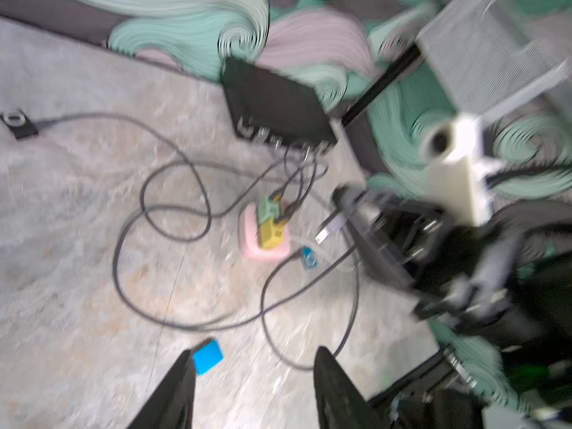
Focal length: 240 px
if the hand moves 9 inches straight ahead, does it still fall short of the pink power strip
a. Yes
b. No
a
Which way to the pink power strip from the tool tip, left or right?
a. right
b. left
b
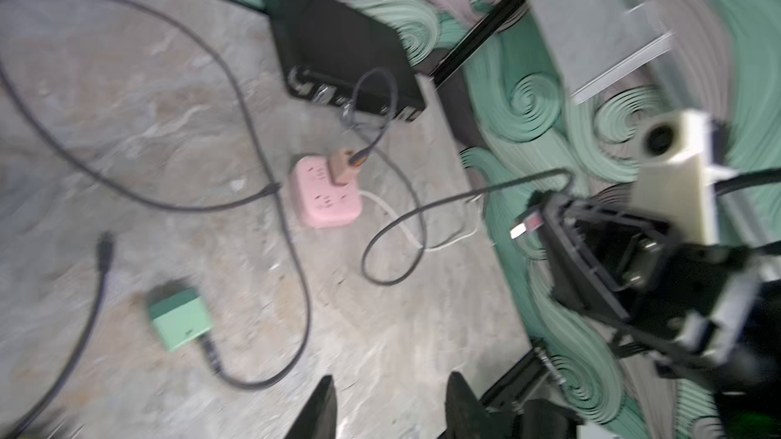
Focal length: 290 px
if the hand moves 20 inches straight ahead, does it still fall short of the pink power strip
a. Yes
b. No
b
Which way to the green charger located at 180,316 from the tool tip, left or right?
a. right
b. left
b
